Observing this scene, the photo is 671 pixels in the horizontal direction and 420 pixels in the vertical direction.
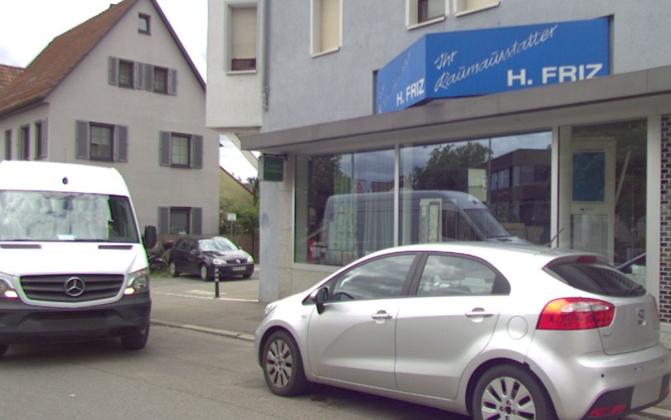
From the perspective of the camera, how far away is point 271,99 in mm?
13767

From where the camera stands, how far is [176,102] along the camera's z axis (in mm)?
28453

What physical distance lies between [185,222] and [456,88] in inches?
854

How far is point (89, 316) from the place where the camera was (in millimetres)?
7947

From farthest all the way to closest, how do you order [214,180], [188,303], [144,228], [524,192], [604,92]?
[214,180] → [188,303] → [524,192] → [144,228] → [604,92]

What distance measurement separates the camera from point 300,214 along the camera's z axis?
1329 cm

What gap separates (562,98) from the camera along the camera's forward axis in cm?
739

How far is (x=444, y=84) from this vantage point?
877 centimetres

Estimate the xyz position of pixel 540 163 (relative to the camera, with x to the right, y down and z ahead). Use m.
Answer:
(4.55, -1.01, 13.57)

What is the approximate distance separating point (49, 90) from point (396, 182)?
19.1 metres

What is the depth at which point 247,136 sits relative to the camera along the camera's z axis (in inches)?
609

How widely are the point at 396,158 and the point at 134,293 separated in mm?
5166

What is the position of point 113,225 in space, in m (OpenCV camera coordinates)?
(-3.34, 0.23, 10.05)

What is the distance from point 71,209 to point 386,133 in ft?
22.5

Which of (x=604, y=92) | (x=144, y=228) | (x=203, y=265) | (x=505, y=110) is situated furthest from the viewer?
(x=203, y=265)

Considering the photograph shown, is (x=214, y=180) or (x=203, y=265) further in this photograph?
(x=214, y=180)

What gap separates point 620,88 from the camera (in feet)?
22.4

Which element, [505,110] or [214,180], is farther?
[214,180]

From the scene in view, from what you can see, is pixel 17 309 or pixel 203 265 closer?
pixel 17 309

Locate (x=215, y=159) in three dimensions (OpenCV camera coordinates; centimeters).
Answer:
(-539, -224, 2951)

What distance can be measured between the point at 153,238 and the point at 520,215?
7.78m

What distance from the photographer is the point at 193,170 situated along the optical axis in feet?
94.8

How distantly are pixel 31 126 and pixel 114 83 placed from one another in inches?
145
